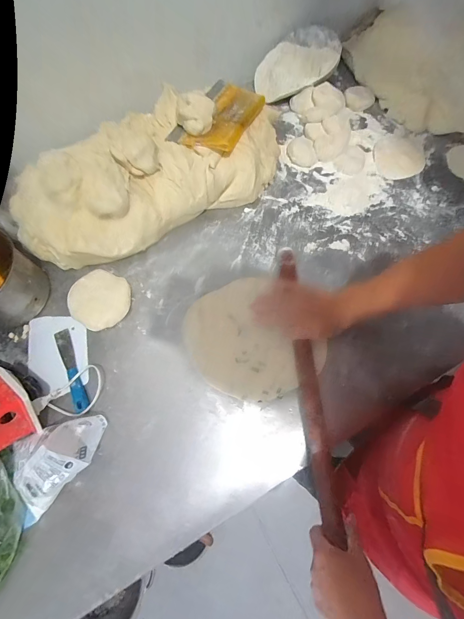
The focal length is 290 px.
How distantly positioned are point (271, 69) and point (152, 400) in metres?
0.735

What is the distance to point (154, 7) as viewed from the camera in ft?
1.868

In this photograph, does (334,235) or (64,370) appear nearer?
(64,370)

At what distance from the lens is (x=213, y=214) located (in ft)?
1.943

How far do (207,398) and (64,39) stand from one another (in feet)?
2.221

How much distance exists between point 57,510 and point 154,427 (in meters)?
0.173

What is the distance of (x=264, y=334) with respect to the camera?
0.497m

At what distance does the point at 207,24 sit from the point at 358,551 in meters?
0.932

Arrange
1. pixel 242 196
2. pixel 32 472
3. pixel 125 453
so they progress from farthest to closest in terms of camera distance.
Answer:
pixel 242 196 > pixel 125 453 > pixel 32 472

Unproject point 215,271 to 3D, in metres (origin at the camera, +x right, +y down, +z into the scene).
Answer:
(-0.030, -0.072, 0.545)

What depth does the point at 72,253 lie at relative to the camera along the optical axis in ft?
1.656

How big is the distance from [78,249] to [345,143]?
0.584m

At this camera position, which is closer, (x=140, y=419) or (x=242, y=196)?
(x=140, y=419)

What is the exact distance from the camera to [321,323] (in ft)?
1.558

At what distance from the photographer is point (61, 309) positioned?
1.724 feet

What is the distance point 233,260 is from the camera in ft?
1.810

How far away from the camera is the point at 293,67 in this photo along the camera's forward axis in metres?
0.657

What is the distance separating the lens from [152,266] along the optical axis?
1.814 ft

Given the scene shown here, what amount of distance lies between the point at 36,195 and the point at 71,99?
25.4 centimetres

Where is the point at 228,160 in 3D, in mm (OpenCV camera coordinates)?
(-6, -273, 536)

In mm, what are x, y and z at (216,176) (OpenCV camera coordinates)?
(-28, -248, 543)

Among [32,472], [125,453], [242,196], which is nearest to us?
[32,472]

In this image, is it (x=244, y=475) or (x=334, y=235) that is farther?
(x=334, y=235)
